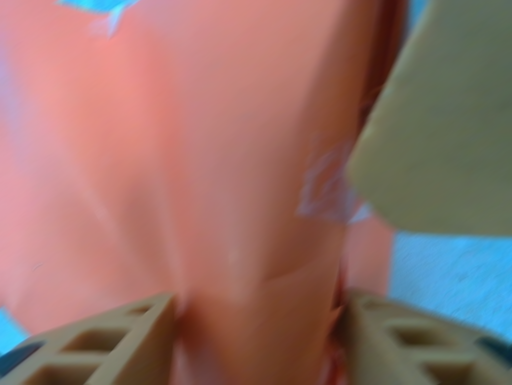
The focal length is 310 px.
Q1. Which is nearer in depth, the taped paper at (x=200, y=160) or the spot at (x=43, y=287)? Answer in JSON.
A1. {"estimate": "taped paper at (x=200, y=160)"}

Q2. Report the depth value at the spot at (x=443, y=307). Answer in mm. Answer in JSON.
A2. {"estimate_mm": 115}

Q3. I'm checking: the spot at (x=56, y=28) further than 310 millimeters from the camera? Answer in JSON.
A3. {"estimate": false}

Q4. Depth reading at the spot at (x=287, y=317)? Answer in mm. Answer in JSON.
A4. {"estimate_mm": 78}

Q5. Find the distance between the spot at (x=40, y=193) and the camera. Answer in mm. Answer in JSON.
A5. {"estimate_mm": 138}

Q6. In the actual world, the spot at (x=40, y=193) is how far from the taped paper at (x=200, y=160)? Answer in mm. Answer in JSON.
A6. {"estimate_mm": 93}

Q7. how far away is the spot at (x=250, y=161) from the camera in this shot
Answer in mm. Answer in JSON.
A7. {"estimate_mm": 82}

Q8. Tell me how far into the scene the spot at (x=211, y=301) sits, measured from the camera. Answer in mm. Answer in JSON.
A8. {"estimate_mm": 82}

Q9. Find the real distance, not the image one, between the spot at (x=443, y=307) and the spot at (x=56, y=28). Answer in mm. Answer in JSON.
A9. {"estimate_mm": 195}

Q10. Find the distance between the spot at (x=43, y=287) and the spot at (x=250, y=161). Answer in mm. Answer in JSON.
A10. {"estimate_mm": 115}

